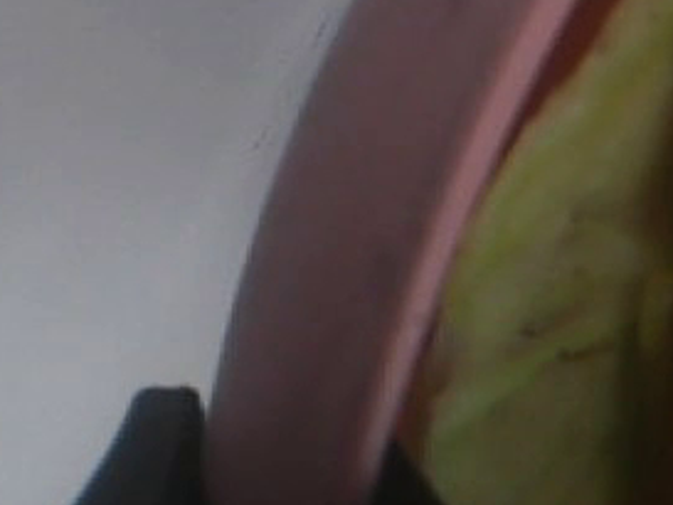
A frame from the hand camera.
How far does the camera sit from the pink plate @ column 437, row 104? 0.082m.
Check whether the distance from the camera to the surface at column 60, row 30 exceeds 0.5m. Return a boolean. False
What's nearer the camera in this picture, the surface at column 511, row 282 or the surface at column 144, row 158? The surface at column 511, row 282.
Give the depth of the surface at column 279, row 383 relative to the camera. 0.089m.
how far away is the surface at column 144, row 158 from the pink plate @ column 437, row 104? 0.231m.
